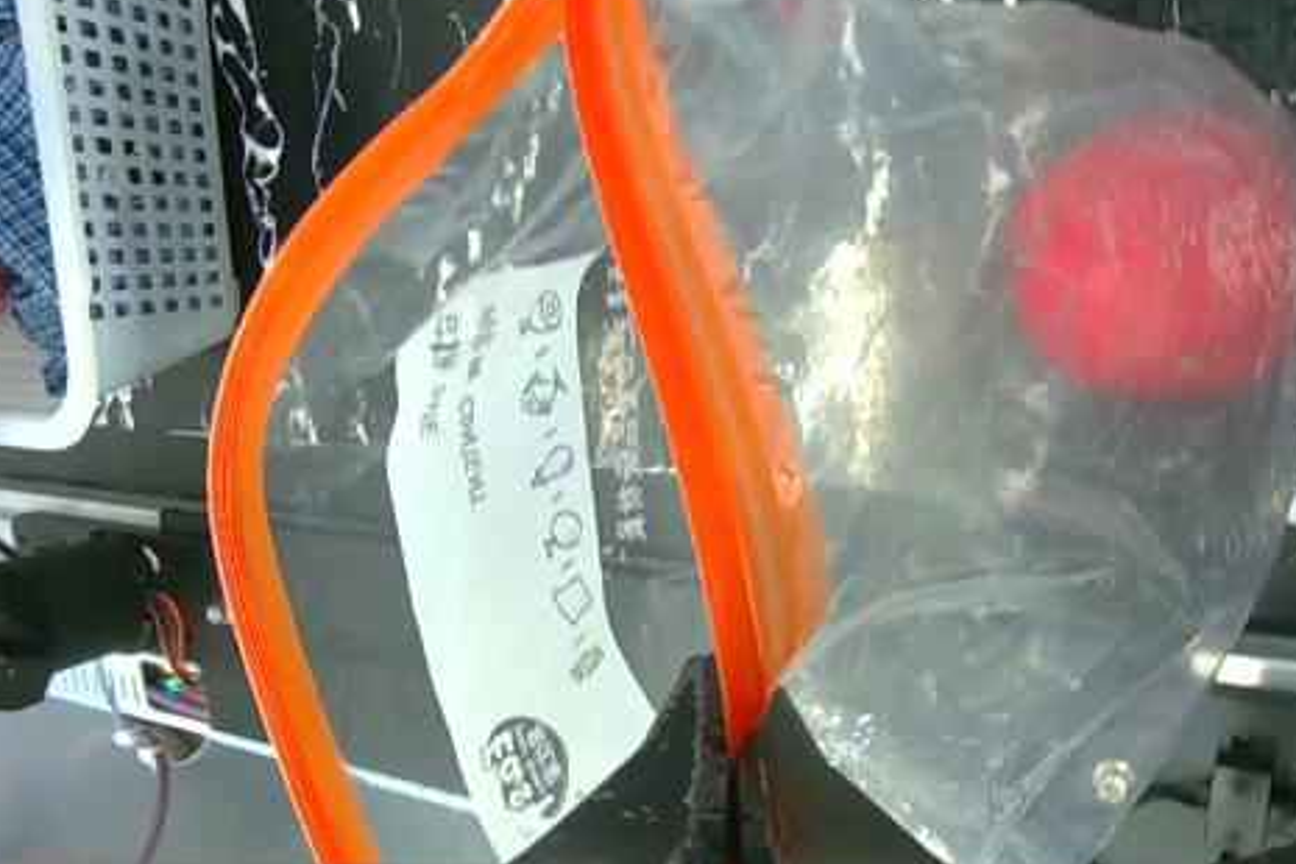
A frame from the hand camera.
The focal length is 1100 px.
the red fake fruit at pixel (x=1160, y=235) width across ... 7.7 cm
the red fake fruit at pixel (x=1160, y=235) depth from viewpoint ... 30.3 cm
